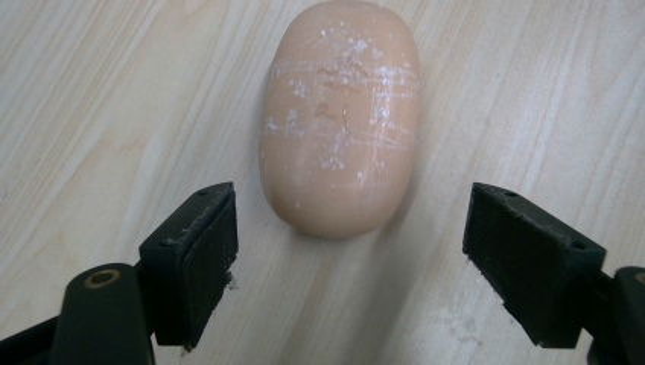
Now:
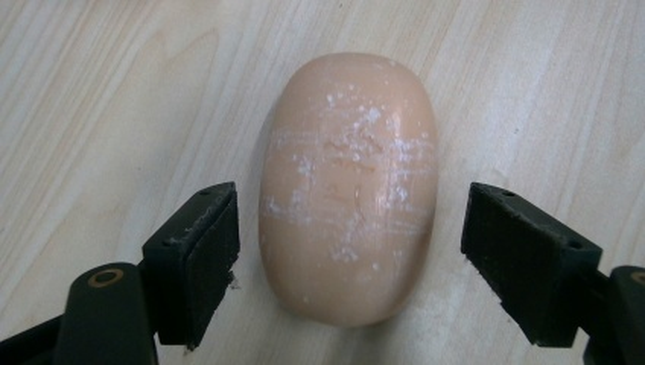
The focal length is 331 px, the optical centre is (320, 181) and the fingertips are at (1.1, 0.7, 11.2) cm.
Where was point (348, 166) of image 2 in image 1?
[337, 88]
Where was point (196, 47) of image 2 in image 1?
[211, 5]
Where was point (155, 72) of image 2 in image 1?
[175, 26]
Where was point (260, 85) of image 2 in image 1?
[266, 37]
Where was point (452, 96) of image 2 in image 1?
[438, 45]
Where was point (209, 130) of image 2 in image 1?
[219, 75]
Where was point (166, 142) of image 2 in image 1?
[182, 86]
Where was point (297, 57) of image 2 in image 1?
[299, 10]
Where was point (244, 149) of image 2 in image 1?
[249, 93]
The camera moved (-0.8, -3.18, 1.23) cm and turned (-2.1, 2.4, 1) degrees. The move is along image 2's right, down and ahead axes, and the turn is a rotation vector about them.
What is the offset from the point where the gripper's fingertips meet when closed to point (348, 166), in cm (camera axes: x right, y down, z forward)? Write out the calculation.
In image 1: (337, 88)
Lens distortion: small
Corrected for the turn = (337, 88) rotated by (2.1, -2.4, -1) degrees = (321, 75)
Parallax in y = 75 - 166 = -91 px
Pixels from centre = 75 - 181 = -106 px
Depth = (focal length * move down - pixels from centre * move ahead) / parallax = (331 * (-3.18) - (-106) * 1.23) / (-91) = (-1052.58 - (-130.38)) / (-91) = -922.2 / (-91) = 10.1 cm
Right of the camera = (x - centre x) * depth / focal length = (348 - 320) * 10.1 / 331 = 0.9 cm
Down from the camera = (y - centre y) * depth / focal length = (166 - 181) * 10.1 / 331 = -0.5 cm
Offset = (right, down, depth) - fingertips = (0.9, -0.5, 10.1) - (1.1, 0.7, 11.2) = (-0.2, -1.2, -1.1) cm
Between the fingers? maybe
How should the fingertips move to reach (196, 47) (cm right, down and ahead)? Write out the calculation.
In image 1: (211, 5)
Lens distortion: small
Corrected for the turn = (211, 5) rotated by (2.1, -2.4, -1) degrees = (190, -12)
Parallax in y = -12 - 47 = -59 px
Pixels from centre = -12 - 181 = -193 px
Depth = (focal length * move down - pixels from centre * move ahead) / parallax = (331 * (-3.18) - (-193) * 1.23) / (-59) = (-1052.58 - (-237.39)) / (-59) = -815.19 / (-59) = 13.8 cm
Right of the camera = (x - centre x) * depth / focal length = (196 - 320) * 13.8 / 331 = -5.2 cm
Down from the camera = (y - centre y) * depth / focal length = (47 - 181) * 13.8 / 331 = -5.6 cm
Offset = (right, down, depth) - fingertips = (-5.2, -5.6, 13.8) - (1.1, 0.7, 11.2) = (-6.3, -6.3, 2.6) cm
Between the fingers? no
